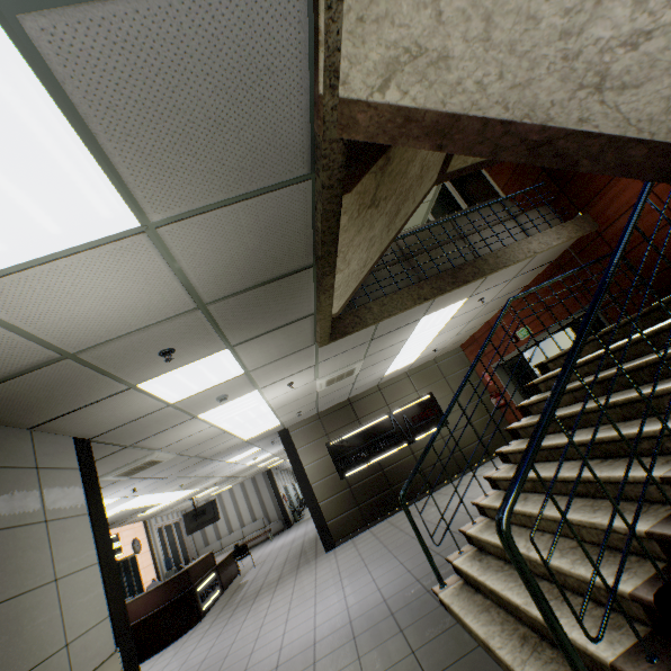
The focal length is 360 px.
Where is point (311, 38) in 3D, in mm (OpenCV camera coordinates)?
(-102, -1245, 1479)

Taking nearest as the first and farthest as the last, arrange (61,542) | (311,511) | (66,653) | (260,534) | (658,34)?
(658,34) → (66,653) → (61,542) → (311,511) → (260,534)

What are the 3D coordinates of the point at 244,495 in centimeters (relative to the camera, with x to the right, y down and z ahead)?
(-510, 901, 2060)

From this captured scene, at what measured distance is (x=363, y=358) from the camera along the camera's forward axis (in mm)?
7019

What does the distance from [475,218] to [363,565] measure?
6554 mm

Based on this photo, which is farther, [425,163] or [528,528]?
[425,163]

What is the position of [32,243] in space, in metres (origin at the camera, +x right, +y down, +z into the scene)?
(-1.47, -0.45, 1.75)

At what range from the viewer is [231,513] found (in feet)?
66.5

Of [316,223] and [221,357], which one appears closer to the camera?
[316,223]

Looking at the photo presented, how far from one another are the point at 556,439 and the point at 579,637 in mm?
1755

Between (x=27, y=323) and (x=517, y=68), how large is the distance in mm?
2924

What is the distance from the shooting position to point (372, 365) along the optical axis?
8042 millimetres

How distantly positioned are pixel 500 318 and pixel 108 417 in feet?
16.7

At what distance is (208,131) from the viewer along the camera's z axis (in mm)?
1630

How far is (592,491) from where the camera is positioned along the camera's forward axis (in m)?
2.75

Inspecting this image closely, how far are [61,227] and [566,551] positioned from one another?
3723 mm

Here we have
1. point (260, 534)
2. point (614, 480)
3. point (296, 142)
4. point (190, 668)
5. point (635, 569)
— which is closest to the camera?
point (296, 142)

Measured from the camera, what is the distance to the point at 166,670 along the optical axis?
21.5 ft

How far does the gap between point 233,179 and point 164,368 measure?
2.33 meters

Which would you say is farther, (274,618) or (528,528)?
(274,618)

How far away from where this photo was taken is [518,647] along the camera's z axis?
2.49 metres

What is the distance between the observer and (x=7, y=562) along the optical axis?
9.03 ft

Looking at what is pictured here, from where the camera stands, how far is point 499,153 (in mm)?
1825
